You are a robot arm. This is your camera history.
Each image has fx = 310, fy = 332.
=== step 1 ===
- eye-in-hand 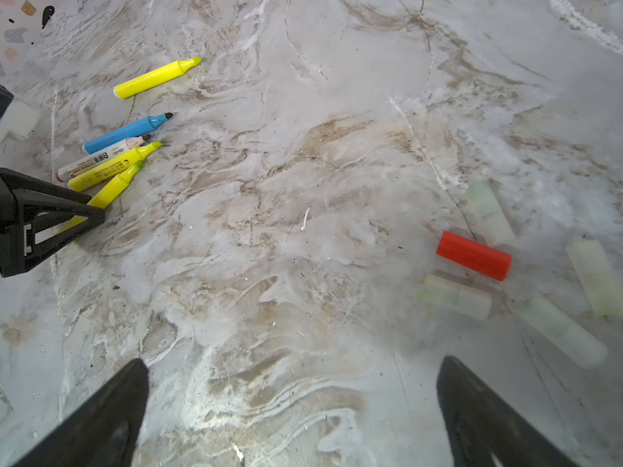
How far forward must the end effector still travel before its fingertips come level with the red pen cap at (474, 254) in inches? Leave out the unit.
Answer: 3.4
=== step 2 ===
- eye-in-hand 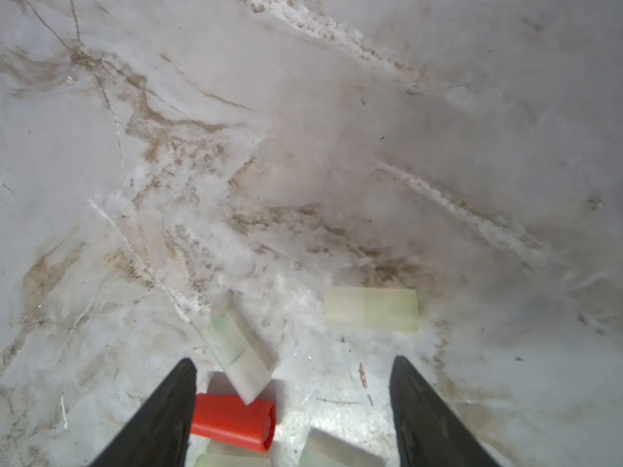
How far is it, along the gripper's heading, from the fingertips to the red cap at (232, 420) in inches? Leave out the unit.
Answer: 0.7
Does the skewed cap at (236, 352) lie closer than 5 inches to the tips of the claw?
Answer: Yes
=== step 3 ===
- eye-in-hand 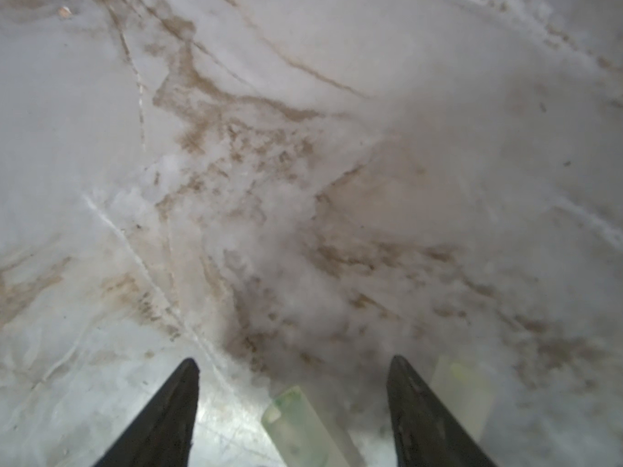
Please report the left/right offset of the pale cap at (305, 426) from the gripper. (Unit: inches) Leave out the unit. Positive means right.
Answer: 0.2
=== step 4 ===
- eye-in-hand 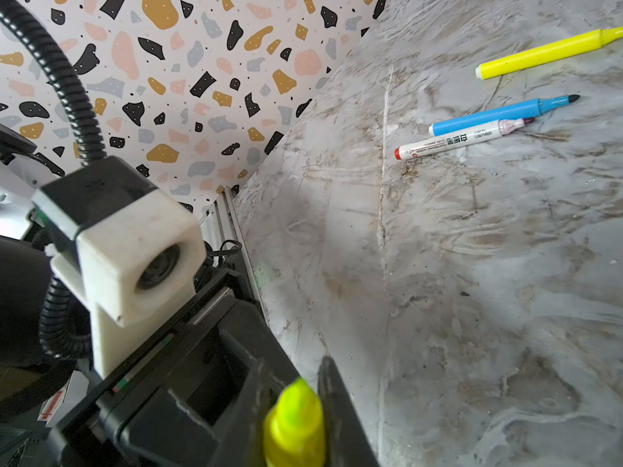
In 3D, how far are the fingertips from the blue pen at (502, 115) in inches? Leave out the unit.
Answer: 11.7
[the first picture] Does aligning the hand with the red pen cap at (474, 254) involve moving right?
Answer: Yes
